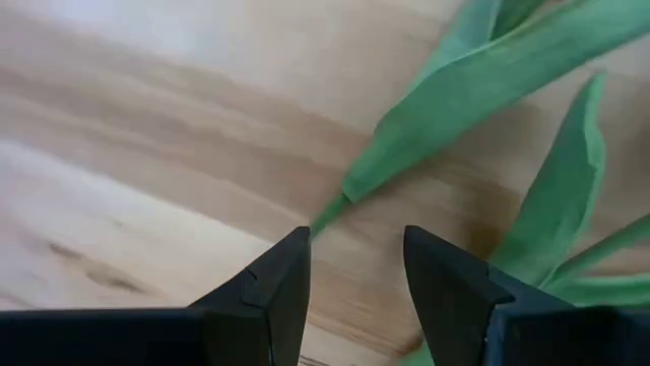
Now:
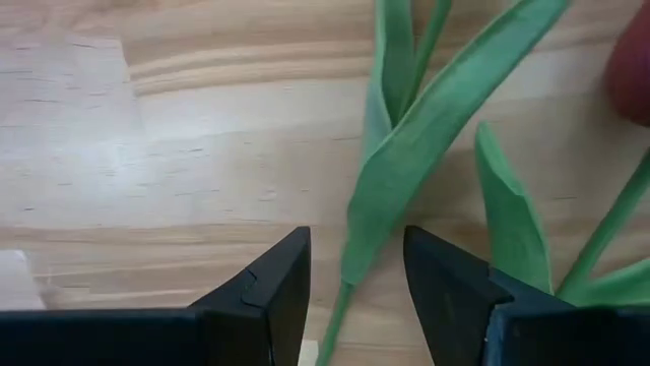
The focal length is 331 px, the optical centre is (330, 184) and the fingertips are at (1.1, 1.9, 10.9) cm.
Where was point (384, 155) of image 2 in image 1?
[466, 66]
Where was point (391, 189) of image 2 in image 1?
[451, 110]
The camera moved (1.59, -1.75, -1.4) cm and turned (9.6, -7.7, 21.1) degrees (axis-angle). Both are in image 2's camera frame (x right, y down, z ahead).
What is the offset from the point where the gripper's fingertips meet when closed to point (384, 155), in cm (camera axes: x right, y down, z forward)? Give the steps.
In image 1: (466, 66)
Lens distortion: small
With the camera's turn undone = (466, 66) rotated by (-9.6, 7.7, -21.1) degrees = (468, 71)
Disparity in x = 468 - 384 = 84 px
Pixels from centre = 468 - 330 = 138 px
Depth = (focal length · move right - pixels from centre · move ahead) / disparity = (331 · 1.59 - 138 · (-1.4)) / 84 = (526.29 - (-193.2)) / 84 = 719.49 / 84 = 8.6 cm
Right of the camera = (x - centre x) · depth / focal length = (384 - 330) · 8.6 / 331 = 1.4 cm
Down from the camera = (y - centre y) · depth / focal length = (155 - 184) · 8.6 / 331 = -0.8 cm
Offset = (right, down, depth) - fingertips = (1.4, -0.8, 8.6) - (1.1, 1.9, 10.9) = (0.3, -2.7, -2.3) cm
Between the fingers? no
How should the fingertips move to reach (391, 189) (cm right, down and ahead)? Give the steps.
In image 1: (451, 110)
Lens distortion: small
With the camera's turn undone = (451, 110) rotated by (-9.6, 7.7, -21.1) degrees = (472, 116)
Disparity in x = 472 - 391 = 81 px
Pixels from centre = 472 - 330 = 142 px
Depth = (focal length · move right - pixels from centre · move ahead) / disparity = (331 · 1.59 - 142 · (-1.4)) / 81 = (526.29 - (-198.8)) / 81 = 725.09 / 81 = 9.0 cm
Right of the camera = (x - centre x) · depth / focal length = (391 - 330) · 9.0 / 331 = 1.7 cm
Down from the camera = (y - centre y) · depth / focal length = (189 - 184) · 9.0 / 331 = 0.1 cm
Offset = (right, down, depth) - fingertips = (1.7, 0.1, 9.0) - (1.1, 1.9, 10.9) = (0.6, -1.8, -1.9) cm
Between the fingers? no
